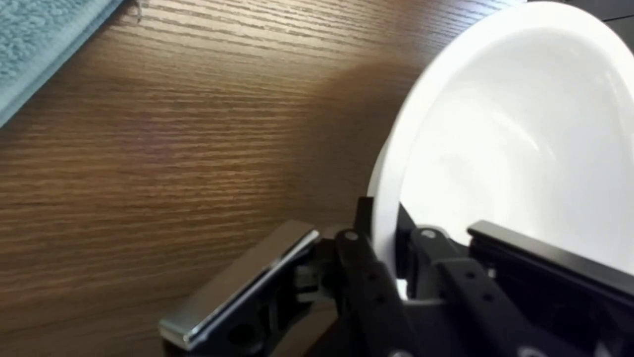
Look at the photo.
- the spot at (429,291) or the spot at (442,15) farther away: the spot at (442,15)
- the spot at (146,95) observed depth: 15.8 cm
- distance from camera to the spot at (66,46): 13.3 cm
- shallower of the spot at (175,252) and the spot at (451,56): the spot at (451,56)
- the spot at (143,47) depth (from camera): 15.5 cm
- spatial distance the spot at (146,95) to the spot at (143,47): 2.0 cm
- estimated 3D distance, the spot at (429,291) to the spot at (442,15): 17.9 cm
